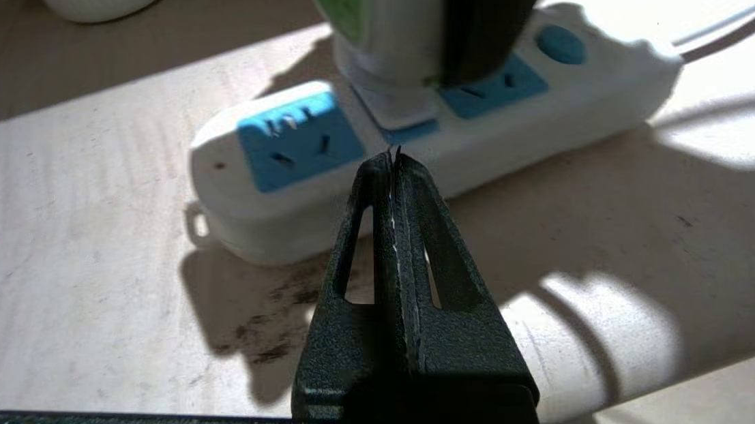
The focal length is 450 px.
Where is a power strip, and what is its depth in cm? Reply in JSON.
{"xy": [298, 157], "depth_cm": 14.5}
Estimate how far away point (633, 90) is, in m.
0.151
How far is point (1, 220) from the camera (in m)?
0.203
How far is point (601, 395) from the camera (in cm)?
13.4
